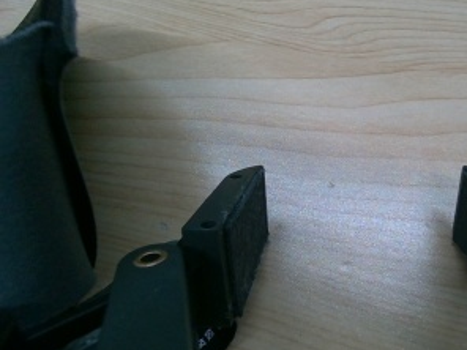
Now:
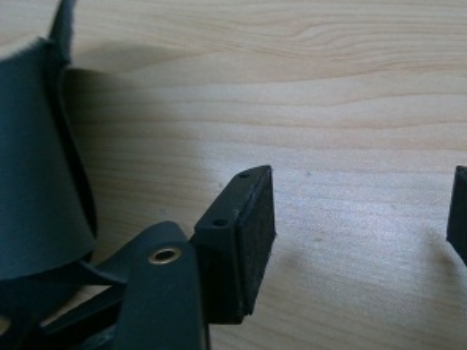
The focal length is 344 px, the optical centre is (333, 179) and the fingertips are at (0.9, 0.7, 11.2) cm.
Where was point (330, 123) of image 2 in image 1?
[354, 128]
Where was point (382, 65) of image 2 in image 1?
[408, 65]
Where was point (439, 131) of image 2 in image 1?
out of view
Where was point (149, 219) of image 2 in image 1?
[148, 234]
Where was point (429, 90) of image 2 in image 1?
[460, 95]
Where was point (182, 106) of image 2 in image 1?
[184, 102]
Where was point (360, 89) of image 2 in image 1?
[385, 90]
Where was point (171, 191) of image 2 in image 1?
[173, 201]
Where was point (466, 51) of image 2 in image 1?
out of view
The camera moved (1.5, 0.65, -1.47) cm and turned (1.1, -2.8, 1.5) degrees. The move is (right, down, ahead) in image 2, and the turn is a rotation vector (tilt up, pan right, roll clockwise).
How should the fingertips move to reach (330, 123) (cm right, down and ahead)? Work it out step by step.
In image 1: (354, 128)
Lens distortion: small
With the camera's turn undone = (354, 128) rotated by (-1.1, 2.8, -1.5) degrees = (370, 134)
Disparity in x = 370 - 330 = 40 px
Pixels from centre = 370 - 333 = 37 px
Depth = (focal length · move right - pixels from centre · move ahead) / disparity = (344 · 1.5 - 37 · (-1.47)) / 40 = (516 - (-54.39)) / 40 = 570.39 / 40 = 14.3 cm
Right of the camera = (x - centre x) · depth / focal length = (330 - 333) · 14.3 / 344 = -0.1 cm
Down from the camera = (y - centre y) · depth / focal length = (123 - 179) · 14.3 / 344 = -2.3 cm
From the fingertips = (right, down, depth) - fingertips = (-0.1, -2.3, 14.3) - (0.9, 0.7, 11.2) = (-1.0, -3.0, 3.1) cm
Between the fingers? no
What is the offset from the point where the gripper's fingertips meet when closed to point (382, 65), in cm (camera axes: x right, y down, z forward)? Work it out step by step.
In image 1: (408, 65)
Lens distortion: small
With the camera's turn undone = (408, 65) rotated by (-1.1, 2.8, -1.5) degrees = (422, 69)
Disparity in x = 422 - 382 = 40 px
Pixels from centre = 422 - 333 = 89 px
Depth = (focal length · move right - pixels from centre · move ahead) / disparity = (344 · 1.5 - 89 · (-1.47)) / 40 = (516 - (-130.83)) / 40 = 646.83 / 40 = 16.2 cm
Right of the camera = (x - centre x) · depth / focal length = (382 - 333) · 16.2 / 344 = 2.3 cm
Down from the camera = (y - centre y) · depth / focal length = (65 - 179) · 16.2 / 344 = -5.4 cm
From the fingertips = (right, down, depth) - fingertips = (2.3, -5.4, 16.2) - (0.9, 0.7, 11.2) = (1.4, -6.1, 5.0) cm
Between the fingers? no
